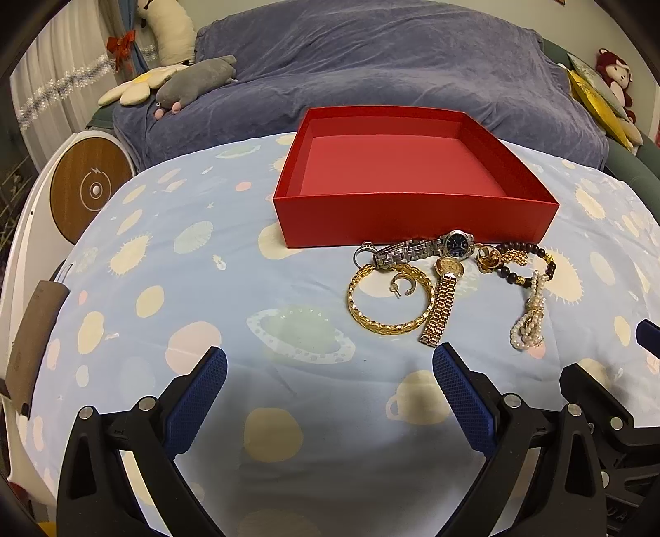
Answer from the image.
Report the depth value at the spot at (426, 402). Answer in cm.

I'd say 12.4 cm.

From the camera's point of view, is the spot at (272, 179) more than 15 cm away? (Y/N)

Y

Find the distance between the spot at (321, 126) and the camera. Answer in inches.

I'd say 13.1 in.

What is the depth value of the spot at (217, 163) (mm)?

It's about 337 mm away.

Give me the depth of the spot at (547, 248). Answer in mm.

It's roughly 184 mm from the lens.

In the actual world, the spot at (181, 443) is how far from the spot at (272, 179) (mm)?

I'd say 278 mm.

